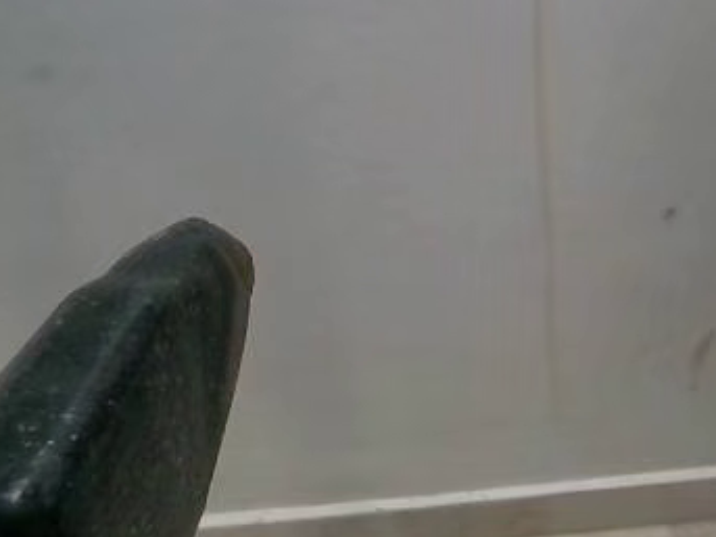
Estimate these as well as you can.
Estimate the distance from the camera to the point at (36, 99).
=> 83.7cm
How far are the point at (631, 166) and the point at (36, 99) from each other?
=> 59.4cm
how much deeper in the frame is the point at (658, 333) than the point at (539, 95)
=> 14.0cm
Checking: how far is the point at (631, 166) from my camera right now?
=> 85.3cm
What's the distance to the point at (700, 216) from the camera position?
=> 87.9cm
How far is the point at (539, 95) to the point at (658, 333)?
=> 32.9cm
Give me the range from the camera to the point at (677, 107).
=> 82.0cm
